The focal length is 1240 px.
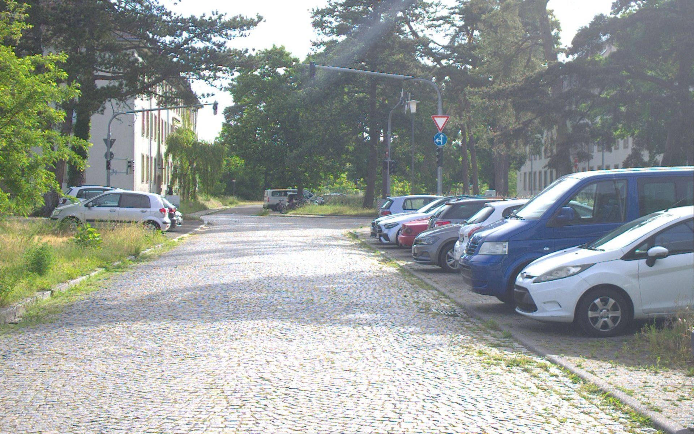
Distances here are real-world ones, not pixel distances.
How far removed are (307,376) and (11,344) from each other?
4.22 meters

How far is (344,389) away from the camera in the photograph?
9.66 meters

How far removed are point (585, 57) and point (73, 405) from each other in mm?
33775

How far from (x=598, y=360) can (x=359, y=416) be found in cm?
454

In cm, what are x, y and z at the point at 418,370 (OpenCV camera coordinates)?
(65, 138, 1095)

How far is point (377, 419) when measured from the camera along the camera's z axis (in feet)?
27.5

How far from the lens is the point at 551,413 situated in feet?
29.9

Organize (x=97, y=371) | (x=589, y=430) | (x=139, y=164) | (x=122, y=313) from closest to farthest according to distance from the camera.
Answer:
(x=589, y=430) → (x=97, y=371) → (x=122, y=313) → (x=139, y=164)

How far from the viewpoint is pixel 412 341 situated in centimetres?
1326

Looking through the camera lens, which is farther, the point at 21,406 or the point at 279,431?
the point at 21,406

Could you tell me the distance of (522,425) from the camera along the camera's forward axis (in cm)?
842

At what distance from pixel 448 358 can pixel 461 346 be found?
3.76 ft

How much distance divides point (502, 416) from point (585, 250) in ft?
23.6

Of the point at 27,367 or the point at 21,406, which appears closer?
the point at 21,406

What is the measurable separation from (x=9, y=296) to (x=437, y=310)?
578cm

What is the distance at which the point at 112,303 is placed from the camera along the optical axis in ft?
56.6

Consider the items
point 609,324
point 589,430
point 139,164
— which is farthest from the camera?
point 139,164

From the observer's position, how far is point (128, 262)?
25.6 m

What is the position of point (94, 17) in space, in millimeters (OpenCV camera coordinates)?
(-12868, -9953, 63563)

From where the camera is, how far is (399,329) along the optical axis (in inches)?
575

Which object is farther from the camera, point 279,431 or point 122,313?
point 122,313

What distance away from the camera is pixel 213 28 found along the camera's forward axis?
59.3m

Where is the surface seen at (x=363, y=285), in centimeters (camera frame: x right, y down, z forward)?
(31, 120, 2037)
